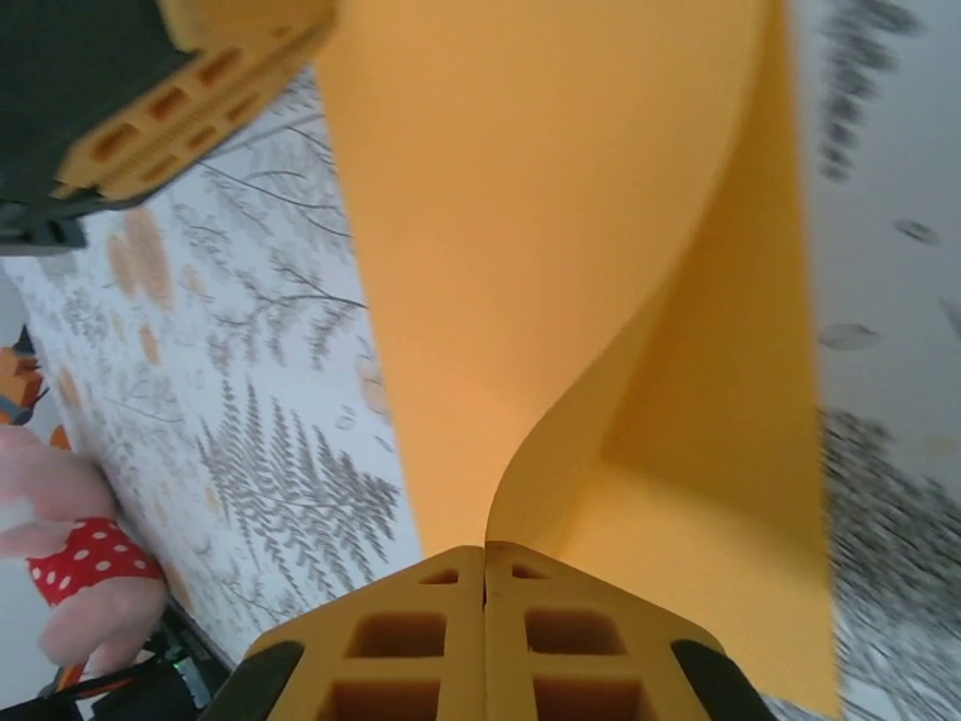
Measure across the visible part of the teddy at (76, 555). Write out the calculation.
True span ≈ 20.3 cm
Opposite edges: (20, 426), (125, 666)
Span in the image = √((125 − 20)² + (666 − 426)²) = 262 px
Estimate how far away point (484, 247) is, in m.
0.12
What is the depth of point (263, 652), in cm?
6.2
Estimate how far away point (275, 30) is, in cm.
10.8
